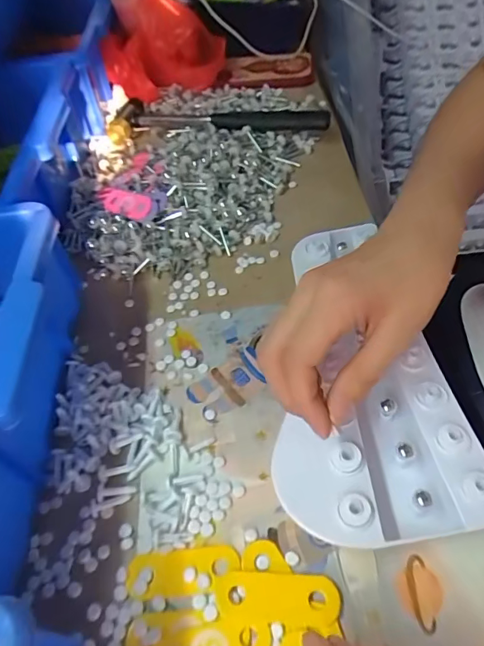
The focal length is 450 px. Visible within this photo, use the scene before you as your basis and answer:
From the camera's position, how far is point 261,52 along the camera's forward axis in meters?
0.556

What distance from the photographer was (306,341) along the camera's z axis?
8.53 inches

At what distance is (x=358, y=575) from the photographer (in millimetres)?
242

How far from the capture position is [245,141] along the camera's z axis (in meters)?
0.490

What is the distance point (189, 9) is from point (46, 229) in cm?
38.9

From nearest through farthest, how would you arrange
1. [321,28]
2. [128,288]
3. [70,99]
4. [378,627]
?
[378,627] → [128,288] → [70,99] → [321,28]

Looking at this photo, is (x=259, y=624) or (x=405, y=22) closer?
(x=259, y=624)

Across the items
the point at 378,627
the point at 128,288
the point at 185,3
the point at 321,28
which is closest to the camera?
the point at 378,627

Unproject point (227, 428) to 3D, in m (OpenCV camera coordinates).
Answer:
(-0.010, 0.071, 0.302)

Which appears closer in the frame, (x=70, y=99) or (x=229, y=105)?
(x=70, y=99)

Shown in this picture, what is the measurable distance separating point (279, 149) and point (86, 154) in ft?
0.760

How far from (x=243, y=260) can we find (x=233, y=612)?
261 millimetres

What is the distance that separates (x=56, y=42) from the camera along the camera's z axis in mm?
694

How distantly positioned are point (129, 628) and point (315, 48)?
2.194 feet

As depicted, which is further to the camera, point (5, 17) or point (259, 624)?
point (5, 17)

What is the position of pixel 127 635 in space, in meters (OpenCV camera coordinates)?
(-0.061, 0.165, 0.235)

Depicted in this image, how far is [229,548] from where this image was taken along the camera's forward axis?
10.09 inches

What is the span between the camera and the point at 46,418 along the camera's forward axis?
289mm

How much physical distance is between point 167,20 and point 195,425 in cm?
45.9

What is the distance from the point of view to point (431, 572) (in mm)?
240

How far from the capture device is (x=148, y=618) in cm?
23.8

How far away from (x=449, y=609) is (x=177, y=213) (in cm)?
34.0

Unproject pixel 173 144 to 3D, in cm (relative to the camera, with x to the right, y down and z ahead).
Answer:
(-7.6, -19.6, 49.5)
